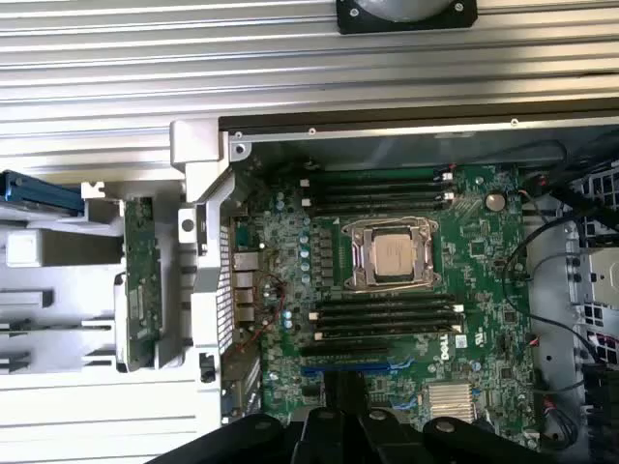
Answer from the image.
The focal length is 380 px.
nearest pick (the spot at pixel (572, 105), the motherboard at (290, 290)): The spot at pixel (572, 105)
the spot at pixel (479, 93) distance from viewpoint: 430 mm
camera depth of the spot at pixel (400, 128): 258 mm
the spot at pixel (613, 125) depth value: 263 mm
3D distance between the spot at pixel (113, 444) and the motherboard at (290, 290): 261 mm
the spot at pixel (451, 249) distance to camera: 402 mm
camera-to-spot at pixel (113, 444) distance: 414 mm
